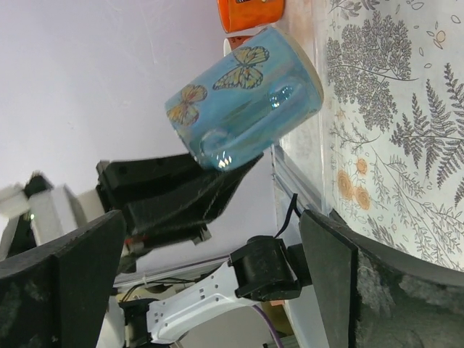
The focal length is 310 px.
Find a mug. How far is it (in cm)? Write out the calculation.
Position in the image: (254, 96)
Opposite edges: (186, 146), (307, 57)
Size in the image = √((307 − 186)² + (146 − 57)²) = 150 px
Actual size ≈ 10.6 cm
Depth = focal length × actual size ÷ size in the image = 310 × 10.6 ÷ 150 = 21.9 cm
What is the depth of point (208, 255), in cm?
83.9
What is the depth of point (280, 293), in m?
0.430
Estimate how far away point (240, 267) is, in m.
0.454
